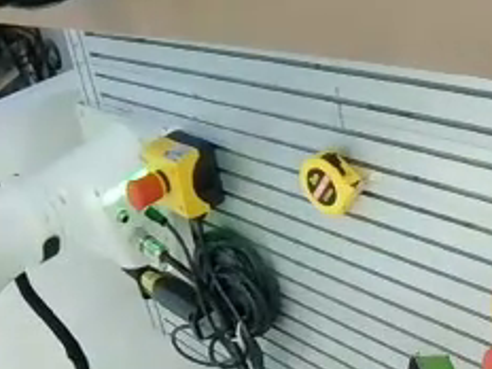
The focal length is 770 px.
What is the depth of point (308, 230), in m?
0.811
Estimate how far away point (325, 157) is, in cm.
71.1
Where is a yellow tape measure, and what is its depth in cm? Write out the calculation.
Pixel: (331, 183)
Edges: (303, 162), (354, 201)
Apparent size = sqrt((354 - 303)**2 + (201 - 162)**2) = 64 px
Physical size ~ 6.3 cm
Distance = focal length * physical size / apparent size = 770 * 6.3 / 64 = 75.8 cm
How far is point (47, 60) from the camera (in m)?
3.391
